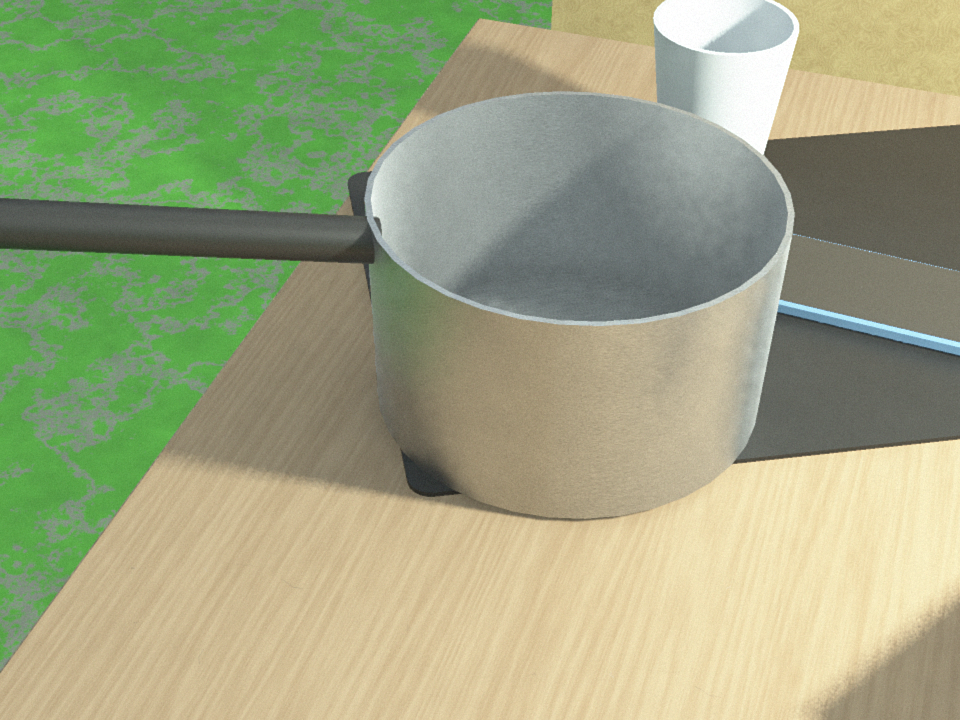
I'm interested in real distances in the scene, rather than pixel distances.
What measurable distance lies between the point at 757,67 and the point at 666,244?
0.393ft

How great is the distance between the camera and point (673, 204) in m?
0.836

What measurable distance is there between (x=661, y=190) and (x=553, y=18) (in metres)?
0.602

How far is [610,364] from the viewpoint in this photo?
67.9 cm

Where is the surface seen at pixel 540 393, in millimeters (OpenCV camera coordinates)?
(26, 15, 691)

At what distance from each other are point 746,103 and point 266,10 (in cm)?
185.0

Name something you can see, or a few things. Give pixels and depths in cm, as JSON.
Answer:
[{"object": "pot", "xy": [535, 247], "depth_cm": 87.3}]

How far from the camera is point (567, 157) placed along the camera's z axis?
84.0cm

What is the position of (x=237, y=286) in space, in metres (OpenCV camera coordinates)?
(-0.309, -0.094, 2.021)

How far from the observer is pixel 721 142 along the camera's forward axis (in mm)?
794

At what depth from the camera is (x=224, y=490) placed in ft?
2.473

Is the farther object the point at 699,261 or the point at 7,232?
the point at 699,261

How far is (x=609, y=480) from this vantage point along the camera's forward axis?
28.50 inches

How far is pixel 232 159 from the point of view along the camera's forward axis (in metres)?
2.261

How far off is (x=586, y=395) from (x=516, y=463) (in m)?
0.054

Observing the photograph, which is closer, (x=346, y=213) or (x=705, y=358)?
(x=705, y=358)

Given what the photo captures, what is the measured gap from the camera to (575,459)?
0.714m

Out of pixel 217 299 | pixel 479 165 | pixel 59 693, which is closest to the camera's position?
pixel 59 693
